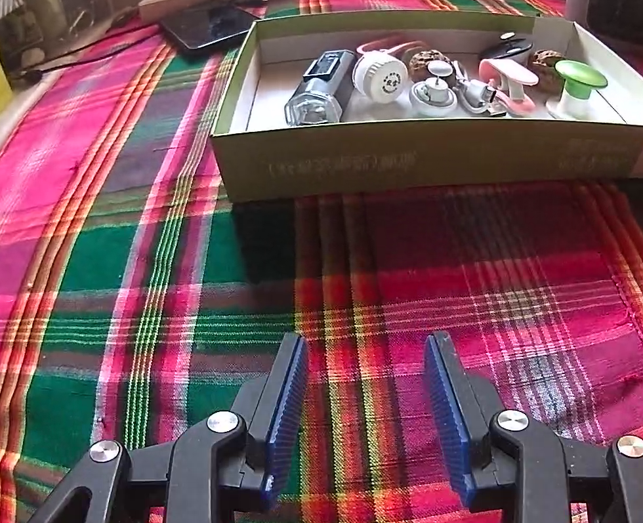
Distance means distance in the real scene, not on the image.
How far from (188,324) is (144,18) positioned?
444 millimetres

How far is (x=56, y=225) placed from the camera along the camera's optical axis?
0.18 meters

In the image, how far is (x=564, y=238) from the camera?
0.15m

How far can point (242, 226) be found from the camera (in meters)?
0.17

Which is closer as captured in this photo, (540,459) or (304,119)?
(540,459)

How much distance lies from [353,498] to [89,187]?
0.664ft

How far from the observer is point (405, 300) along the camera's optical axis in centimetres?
13.8

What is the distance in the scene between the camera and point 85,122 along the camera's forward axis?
9.82 inches

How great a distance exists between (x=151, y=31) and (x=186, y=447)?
1.459ft

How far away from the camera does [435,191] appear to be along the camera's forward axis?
0.553 feet

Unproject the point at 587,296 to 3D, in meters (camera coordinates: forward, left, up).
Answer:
(0.129, -0.100, -0.014)

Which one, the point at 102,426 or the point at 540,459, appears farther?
the point at 102,426

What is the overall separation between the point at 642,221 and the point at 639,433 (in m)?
0.10

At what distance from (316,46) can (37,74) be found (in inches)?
13.54

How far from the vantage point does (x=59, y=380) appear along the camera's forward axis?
13.1 centimetres

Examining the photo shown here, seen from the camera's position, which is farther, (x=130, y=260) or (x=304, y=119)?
(x=304, y=119)

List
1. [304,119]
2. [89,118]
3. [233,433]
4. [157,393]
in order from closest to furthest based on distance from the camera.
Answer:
[233,433] < [157,393] < [304,119] < [89,118]

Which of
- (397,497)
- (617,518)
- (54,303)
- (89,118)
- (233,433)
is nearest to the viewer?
(617,518)

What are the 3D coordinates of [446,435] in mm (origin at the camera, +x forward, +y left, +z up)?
(85, -28, -41)

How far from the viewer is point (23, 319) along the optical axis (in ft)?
0.49

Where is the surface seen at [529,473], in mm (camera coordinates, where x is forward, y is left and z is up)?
(58, -36, -39)

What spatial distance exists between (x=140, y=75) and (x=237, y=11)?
12.0 centimetres

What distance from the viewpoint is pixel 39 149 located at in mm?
239
